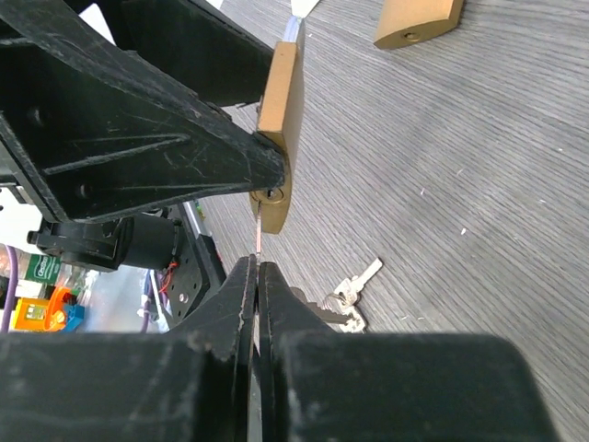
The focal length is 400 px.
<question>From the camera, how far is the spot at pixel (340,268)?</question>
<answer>266 mm</answer>
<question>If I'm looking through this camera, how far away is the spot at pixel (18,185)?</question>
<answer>133 mm</answer>
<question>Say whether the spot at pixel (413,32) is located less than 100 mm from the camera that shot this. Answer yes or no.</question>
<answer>No</answer>
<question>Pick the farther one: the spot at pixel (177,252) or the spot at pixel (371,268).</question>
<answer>The spot at pixel (177,252)</answer>
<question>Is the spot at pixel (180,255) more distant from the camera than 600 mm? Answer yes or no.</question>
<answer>No</answer>
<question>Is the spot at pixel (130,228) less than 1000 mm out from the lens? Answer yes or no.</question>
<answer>Yes</answer>
